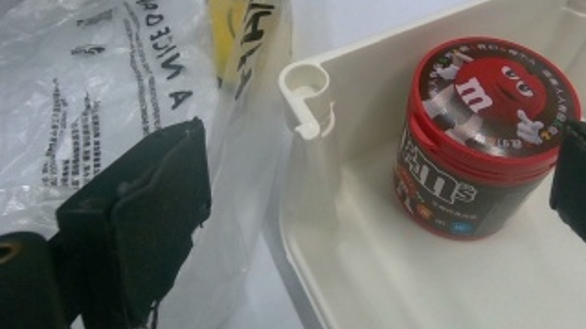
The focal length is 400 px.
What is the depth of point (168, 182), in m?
0.074
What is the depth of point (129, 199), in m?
0.062
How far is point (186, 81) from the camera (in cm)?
25.1
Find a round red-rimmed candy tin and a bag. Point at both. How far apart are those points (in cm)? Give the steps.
Round red-rimmed candy tin: at (491, 103), depth ≈ 14.8 cm
Bag: at (123, 17), depth ≈ 28.4 cm
Difference across the image ≈ 22.3 cm
Depth difference = 28.4 − 14.8 = 13.6 cm
Straight-line distance = √(difference across the image² + depth difference²) = √(22.3² + 13.6²) = 26.1 cm
